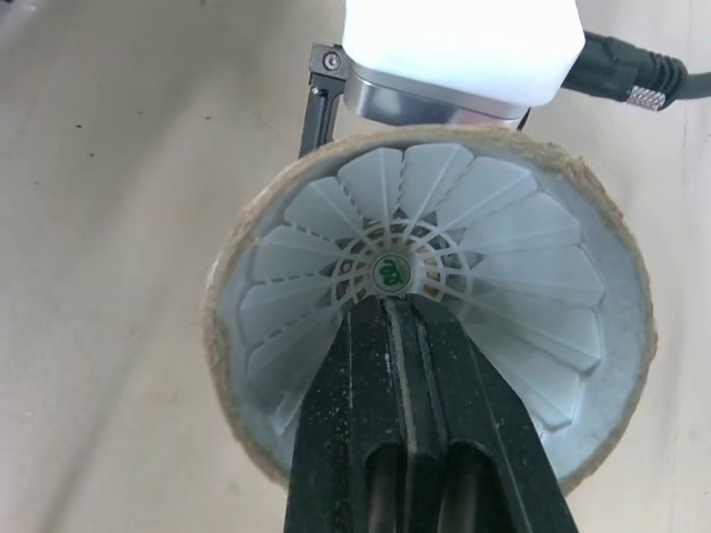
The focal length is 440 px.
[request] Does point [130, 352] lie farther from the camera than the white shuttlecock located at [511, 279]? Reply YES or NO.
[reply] YES
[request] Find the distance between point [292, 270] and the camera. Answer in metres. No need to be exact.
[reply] 0.09
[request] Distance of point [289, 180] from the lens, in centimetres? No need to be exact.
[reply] 8
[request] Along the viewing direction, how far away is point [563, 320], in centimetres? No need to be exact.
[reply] 9
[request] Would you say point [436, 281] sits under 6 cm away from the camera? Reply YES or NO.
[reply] NO
